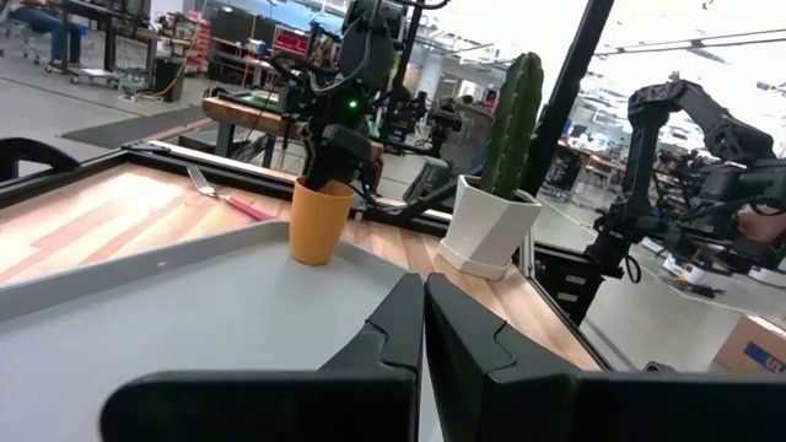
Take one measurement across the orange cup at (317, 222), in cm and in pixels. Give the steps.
Actual size ≈ 6.8 cm
Edge pixels: (291, 219), (342, 225)
Apparent size = √((342 - 291)² + (225 - 219)²) = 51 px
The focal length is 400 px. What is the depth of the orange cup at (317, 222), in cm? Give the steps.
Distance from the camera = focal length × actual size / apparent size = 400 × 6.8 / 51 = 53.3 cm
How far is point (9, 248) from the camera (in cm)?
38.6
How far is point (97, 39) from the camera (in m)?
5.160
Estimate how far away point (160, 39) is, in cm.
511.7
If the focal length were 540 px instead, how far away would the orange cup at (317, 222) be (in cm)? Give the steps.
Distance from the camera = focal length × actual size / apparent size = 540 × 6.8 / 51 = 72.0 cm
